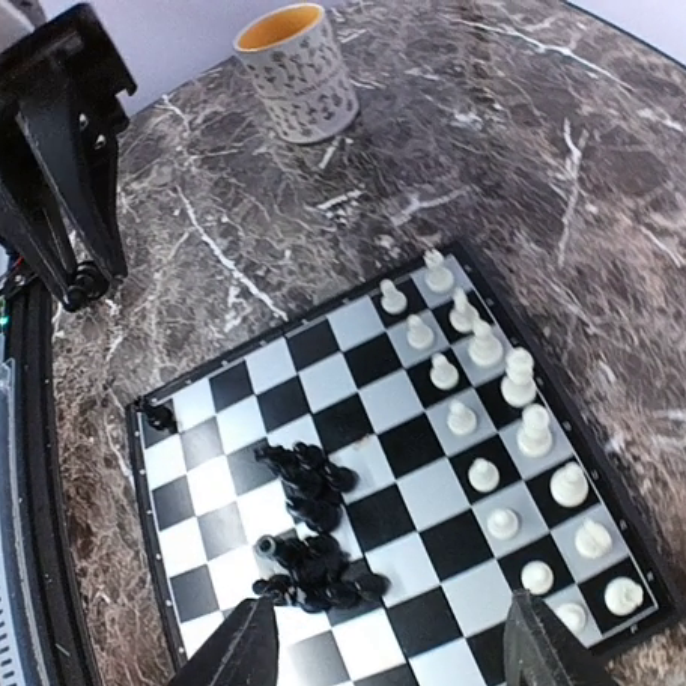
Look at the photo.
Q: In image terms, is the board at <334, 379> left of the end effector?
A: yes
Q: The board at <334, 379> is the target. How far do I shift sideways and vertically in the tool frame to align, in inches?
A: left 1.4 inches / down 2.4 inches
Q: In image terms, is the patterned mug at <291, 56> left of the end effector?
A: yes
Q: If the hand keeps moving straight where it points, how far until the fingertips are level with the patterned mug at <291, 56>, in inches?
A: roughly 15.5 inches
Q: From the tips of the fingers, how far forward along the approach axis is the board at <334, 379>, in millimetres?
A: roughly 224 millimetres
